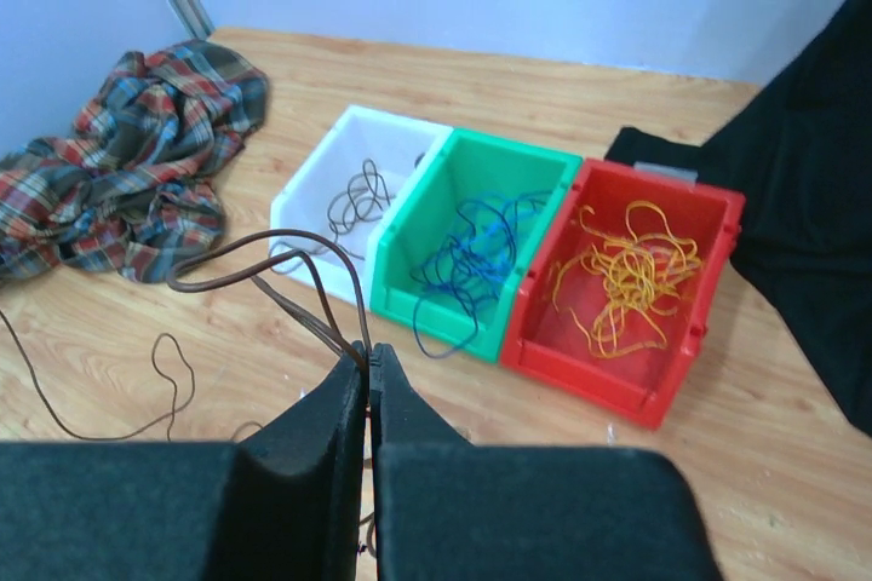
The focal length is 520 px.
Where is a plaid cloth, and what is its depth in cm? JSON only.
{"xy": [97, 200], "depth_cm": 56.3}
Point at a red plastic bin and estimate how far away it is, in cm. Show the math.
Location: (695, 206)
Edge pixels: (577, 393), (669, 178)
Size in pixels = √((669 - 577)² + (393 - 178)²) = 234 px
Real size ≈ 18.0 cm
Distance from the camera = focal length · real size / size in pixels = 520 · 18.0 / 234 = 40.0 cm
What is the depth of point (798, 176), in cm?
37.7
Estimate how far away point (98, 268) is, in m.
0.589
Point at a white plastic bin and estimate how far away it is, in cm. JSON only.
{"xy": [378, 136], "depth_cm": 53.3}
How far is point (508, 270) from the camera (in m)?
0.471
